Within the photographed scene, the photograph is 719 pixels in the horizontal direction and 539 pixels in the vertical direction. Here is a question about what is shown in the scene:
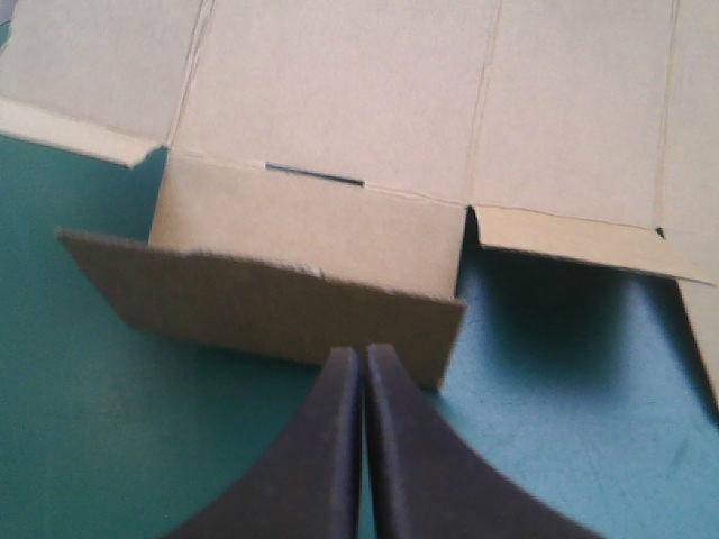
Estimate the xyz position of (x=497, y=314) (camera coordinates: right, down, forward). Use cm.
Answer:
(8.1, 4.2, 31.7)

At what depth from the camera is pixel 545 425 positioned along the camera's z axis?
0.929 ft

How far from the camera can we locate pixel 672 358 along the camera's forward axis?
28.8 centimetres

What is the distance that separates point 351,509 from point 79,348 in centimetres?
34.6

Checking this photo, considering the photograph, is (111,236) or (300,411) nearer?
(300,411)

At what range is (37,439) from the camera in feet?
1.102

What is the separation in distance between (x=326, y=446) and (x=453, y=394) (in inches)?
9.20

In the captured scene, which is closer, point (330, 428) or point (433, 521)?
point (433, 521)

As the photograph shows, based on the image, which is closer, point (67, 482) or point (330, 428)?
point (330, 428)

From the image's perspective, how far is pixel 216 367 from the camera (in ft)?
1.100

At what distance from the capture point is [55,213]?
424mm

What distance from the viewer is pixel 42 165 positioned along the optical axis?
0.454m

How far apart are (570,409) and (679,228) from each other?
12.9 cm

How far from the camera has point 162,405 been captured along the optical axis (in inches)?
13.03

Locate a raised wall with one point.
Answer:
(270, 302)

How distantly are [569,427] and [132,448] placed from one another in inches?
9.45

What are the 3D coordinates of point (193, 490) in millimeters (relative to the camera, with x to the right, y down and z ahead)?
(-87, 134, 302)

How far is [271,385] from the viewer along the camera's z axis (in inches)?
12.69
